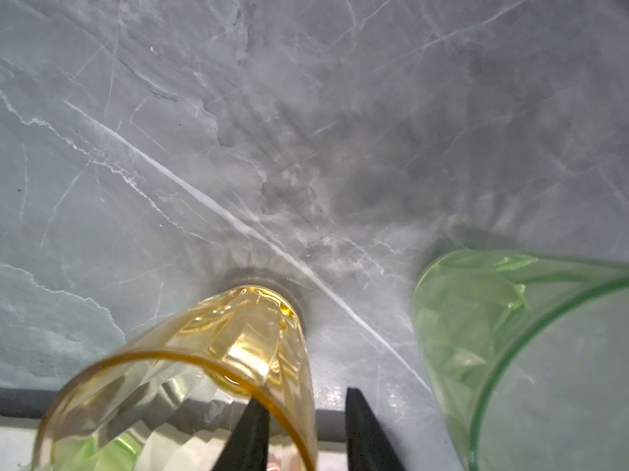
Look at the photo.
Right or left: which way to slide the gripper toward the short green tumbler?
right
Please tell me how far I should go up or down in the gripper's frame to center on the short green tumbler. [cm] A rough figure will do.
4 up
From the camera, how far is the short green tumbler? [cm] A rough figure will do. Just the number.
7
